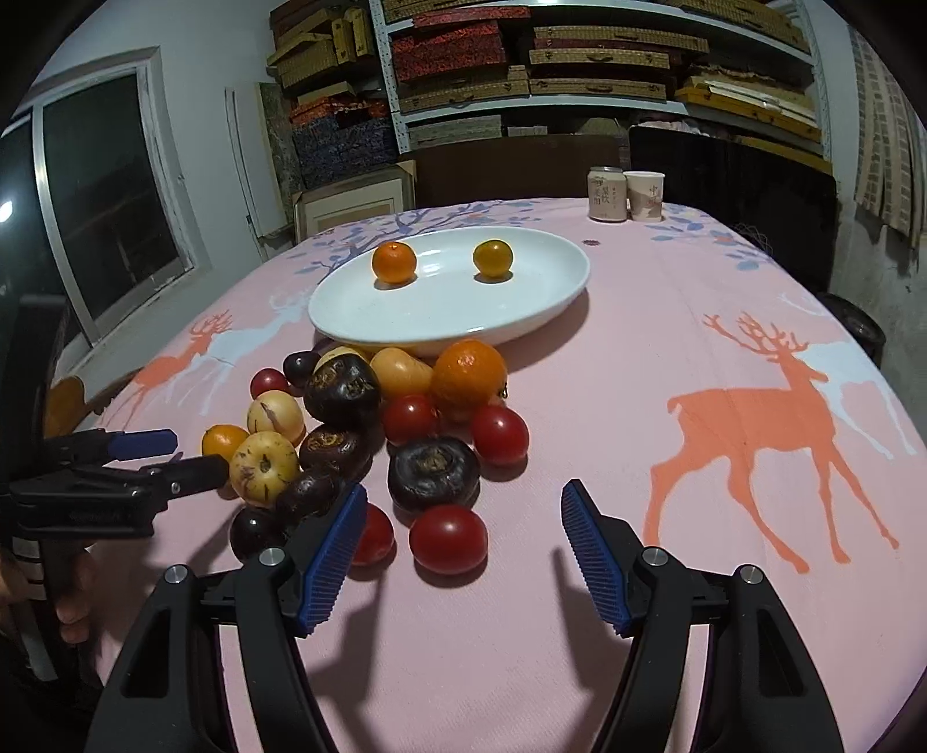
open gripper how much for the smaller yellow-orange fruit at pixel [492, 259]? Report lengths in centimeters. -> 3.8 centimeters
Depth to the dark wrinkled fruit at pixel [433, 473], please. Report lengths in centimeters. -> 15.7 centimeters
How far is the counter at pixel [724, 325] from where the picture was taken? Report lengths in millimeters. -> 242 millimeters
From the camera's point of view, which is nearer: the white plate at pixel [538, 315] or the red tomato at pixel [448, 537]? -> The red tomato
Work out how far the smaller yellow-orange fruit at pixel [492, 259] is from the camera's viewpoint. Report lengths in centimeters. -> 32.6 centimeters
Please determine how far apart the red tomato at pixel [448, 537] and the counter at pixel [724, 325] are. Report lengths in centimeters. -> 27.7 centimeters
